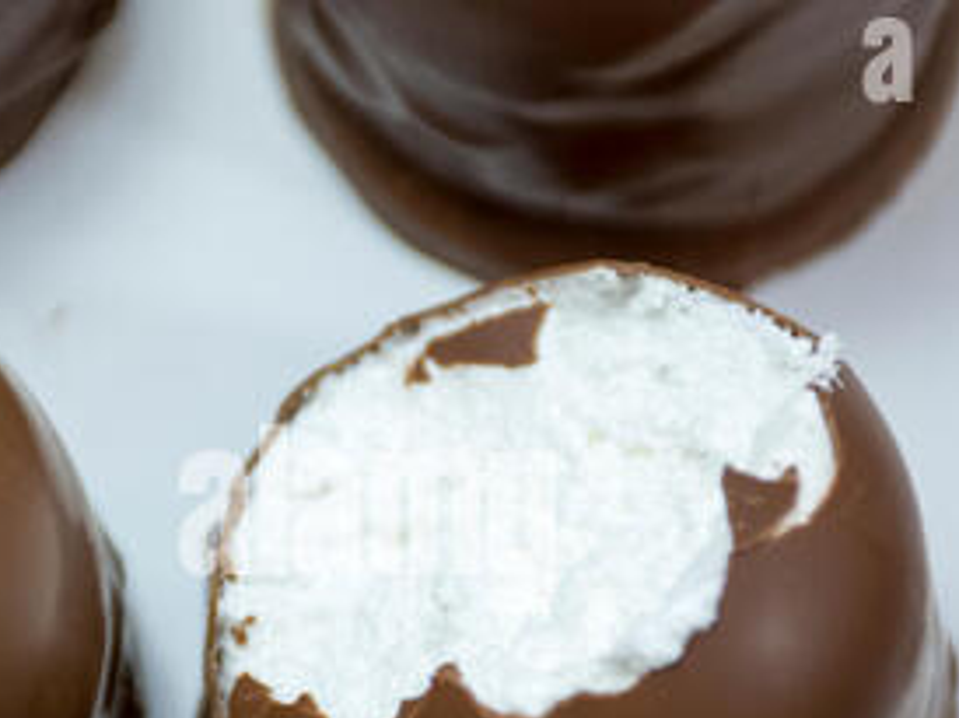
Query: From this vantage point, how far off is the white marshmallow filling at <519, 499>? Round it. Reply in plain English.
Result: The depth of the white marshmallow filling at <519, 499> is 24 centimeters.
